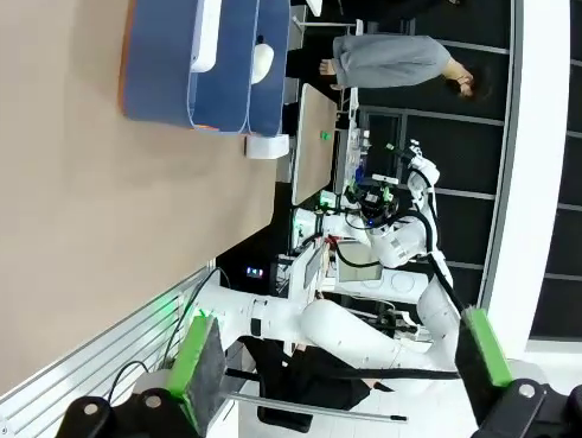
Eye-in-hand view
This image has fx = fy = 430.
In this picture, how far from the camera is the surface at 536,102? ~3.66 m
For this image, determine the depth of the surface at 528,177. ~3.82 m
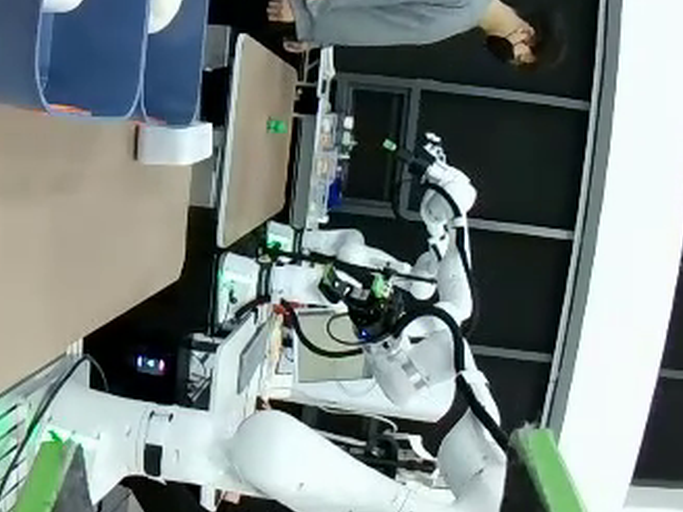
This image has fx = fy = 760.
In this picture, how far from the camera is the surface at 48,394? ~1.02 m
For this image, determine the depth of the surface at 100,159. ~0.77 m
